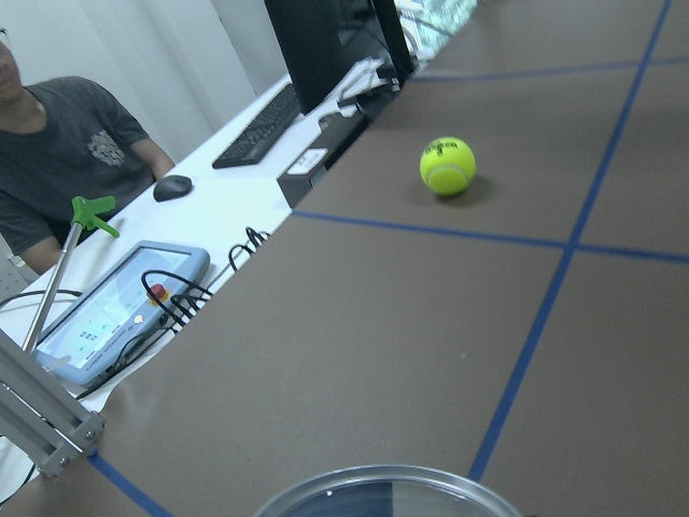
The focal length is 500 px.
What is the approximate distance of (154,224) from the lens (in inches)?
40.26

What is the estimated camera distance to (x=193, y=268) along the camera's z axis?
83.3cm

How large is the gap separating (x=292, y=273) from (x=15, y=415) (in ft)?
1.022

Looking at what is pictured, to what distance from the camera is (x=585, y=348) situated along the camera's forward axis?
1.334 feet

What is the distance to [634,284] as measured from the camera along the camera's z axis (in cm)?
43.5

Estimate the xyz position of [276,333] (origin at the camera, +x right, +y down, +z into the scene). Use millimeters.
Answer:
(-75, 80, 548)

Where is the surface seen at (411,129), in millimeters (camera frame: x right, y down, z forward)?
(105, -204, 778)

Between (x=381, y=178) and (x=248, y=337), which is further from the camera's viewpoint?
(x=381, y=178)

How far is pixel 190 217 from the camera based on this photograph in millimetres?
995

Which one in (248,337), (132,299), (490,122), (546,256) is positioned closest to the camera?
(546,256)

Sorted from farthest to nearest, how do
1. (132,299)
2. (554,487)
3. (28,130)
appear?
(28,130) → (132,299) → (554,487)

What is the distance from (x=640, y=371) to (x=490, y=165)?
33.5 centimetres

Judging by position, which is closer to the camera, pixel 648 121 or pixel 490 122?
pixel 648 121

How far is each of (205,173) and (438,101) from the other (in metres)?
0.557

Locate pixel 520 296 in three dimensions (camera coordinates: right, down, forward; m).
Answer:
(0.165, 0.034, 0.468)

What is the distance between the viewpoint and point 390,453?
15.75 inches

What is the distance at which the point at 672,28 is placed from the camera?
735 mm

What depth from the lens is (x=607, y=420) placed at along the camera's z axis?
36.0cm

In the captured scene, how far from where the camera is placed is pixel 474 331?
0.458 metres

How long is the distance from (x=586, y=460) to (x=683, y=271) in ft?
0.645

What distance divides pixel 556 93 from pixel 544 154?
154 millimetres

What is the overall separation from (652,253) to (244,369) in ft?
1.341

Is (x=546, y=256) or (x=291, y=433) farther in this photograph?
(x=546, y=256)
